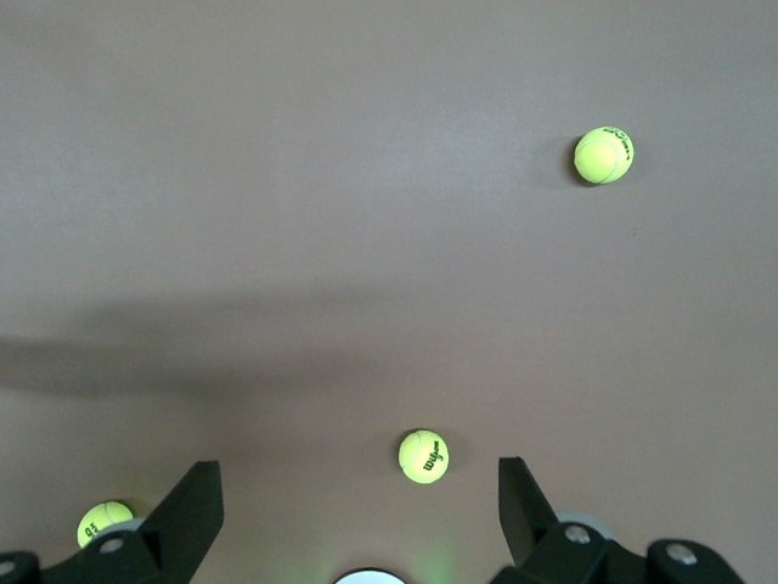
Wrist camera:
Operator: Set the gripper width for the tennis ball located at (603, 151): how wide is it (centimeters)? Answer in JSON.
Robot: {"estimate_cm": 6.5}
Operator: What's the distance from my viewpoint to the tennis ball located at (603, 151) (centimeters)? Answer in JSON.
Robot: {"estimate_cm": 55.2}
